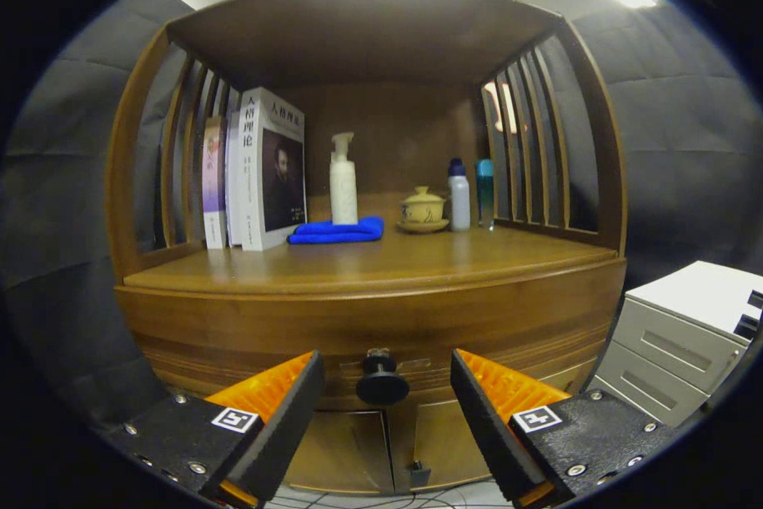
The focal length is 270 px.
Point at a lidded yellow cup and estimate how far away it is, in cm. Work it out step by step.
Location: (422, 209)
Edges: (400, 210), (443, 210)
Apparent size = 443 - 400 = 43 px
Actual size ~ 6.8 cm
Distance from the camera = focal length * actual size / apparent size = 270 * 6.8 / 43 = 42.7 cm
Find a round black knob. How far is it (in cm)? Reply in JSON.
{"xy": [381, 382], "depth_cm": 15.1}
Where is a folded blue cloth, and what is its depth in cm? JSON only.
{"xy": [336, 230], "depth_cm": 38.2}
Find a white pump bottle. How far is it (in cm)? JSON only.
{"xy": [344, 181], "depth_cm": 42.5}
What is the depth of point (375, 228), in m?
0.385
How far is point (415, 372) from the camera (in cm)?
19.7
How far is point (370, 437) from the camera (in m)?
0.203
